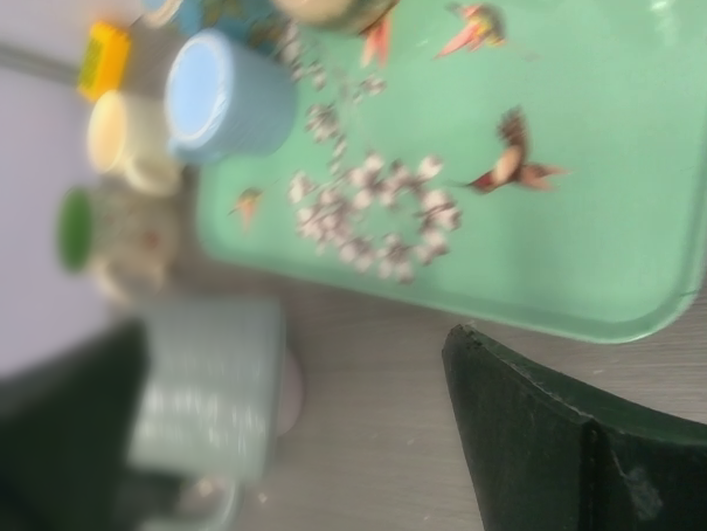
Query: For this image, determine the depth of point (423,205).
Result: About 38.9 cm.
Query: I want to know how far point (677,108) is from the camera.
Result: About 29.4 cm.
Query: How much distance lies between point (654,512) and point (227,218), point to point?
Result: About 51.0 cm.
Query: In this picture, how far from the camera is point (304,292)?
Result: About 47.0 cm.
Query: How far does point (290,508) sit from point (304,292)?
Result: About 20.8 cm.
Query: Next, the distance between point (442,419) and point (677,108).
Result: About 24.5 cm.
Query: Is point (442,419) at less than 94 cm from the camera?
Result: Yes.
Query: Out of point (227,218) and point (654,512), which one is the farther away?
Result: Point (227,218).
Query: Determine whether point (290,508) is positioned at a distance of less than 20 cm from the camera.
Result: No.
